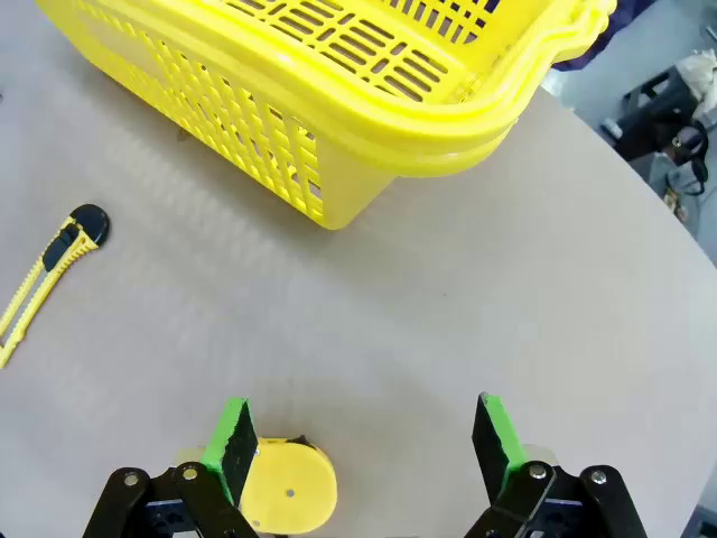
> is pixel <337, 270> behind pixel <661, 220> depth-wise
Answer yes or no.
No.
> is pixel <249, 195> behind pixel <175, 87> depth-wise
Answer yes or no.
Yes.
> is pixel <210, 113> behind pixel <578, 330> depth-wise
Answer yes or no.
No.
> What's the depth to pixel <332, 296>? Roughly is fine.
Roughly 258 mm.
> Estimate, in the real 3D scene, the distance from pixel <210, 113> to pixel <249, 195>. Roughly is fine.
Roughly 90 mm.
